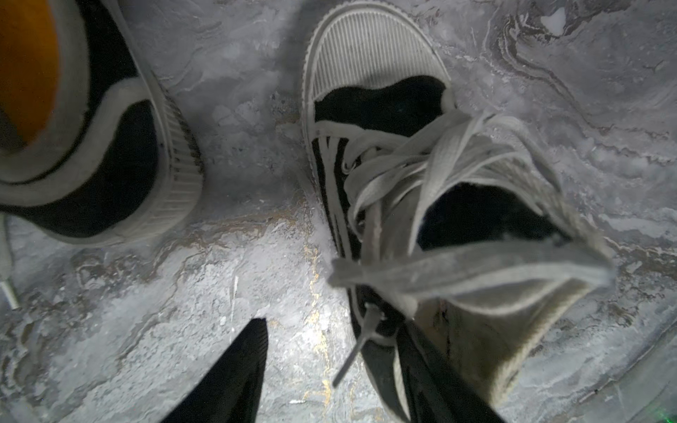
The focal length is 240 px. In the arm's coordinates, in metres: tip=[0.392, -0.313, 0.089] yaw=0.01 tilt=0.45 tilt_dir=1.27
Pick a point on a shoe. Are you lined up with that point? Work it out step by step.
Shoe: pixel (102, 165)
Spot straight below the gripper: (318, 271)
Offset right in the picture ≈ -0.086 m
Offset up in the picture ≈ 0.064 m
Picture right, in the arm's axes = (cos(yaw), sin(yaw)) = (cos(0.01), sin(0.01)) = (1.000, 0.010)
Picture up, in the arm's axes = (-sin(yaw), cos(yaw)) = (-0.010, 1.000)
Move = offset right · picture right + offset up · picture up = -0.086 · (1.000, 0.010) + 0.064 · (-0.010, 1.000) = (-0.087, 0.063) m
Target = tip + move = (0.392, -0.313) + (-0.087, 0.063) = (0.305, -0.250) m
Distance to move = √((-0.087)² + 0.063²) = 0.107 m
Lined up (within 0.02 m)? 0.107 ≥ 0.02, so no
